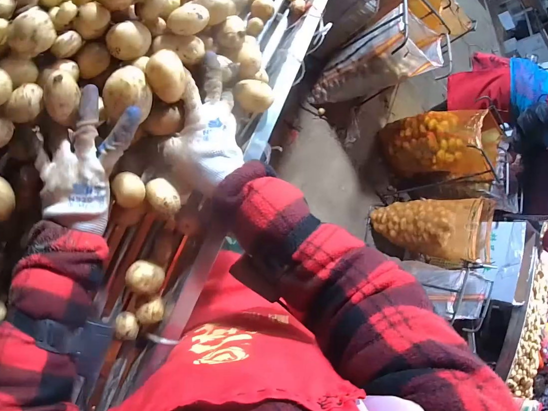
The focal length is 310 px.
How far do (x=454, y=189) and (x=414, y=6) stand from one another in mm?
1690

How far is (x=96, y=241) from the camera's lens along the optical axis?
0.288m

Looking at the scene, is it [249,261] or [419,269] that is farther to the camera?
[419,269]

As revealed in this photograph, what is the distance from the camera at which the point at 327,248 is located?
314 mm

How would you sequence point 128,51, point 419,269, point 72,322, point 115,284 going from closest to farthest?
point 72,322
point 128,51
point 115,284
point 419,269

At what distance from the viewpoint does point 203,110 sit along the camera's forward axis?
0.349m

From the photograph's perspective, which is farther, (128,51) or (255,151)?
(255,151)

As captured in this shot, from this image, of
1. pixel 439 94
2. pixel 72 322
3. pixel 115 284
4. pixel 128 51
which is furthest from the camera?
pixel 439 94

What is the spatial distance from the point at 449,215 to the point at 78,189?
144.1 centimetres

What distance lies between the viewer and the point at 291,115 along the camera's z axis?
1.511 meters

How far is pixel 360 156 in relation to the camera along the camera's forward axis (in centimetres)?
171.3

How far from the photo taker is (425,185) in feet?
5.584

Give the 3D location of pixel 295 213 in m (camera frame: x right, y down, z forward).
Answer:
(0.024, 0.009, 0.341)

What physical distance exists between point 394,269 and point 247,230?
0.163m

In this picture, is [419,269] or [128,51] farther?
[419,269]

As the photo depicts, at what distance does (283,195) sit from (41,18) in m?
0.331

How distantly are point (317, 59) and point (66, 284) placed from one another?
158.0 centimetres

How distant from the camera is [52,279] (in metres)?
0.240

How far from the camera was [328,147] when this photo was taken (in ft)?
5.197

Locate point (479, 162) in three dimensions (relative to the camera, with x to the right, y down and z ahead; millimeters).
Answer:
(1155, -222, 1414)

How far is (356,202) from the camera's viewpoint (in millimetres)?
1688

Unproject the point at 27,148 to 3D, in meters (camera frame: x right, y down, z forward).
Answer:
(-0.264, -0.061, 0.249)

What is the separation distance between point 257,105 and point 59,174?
0.272 metres
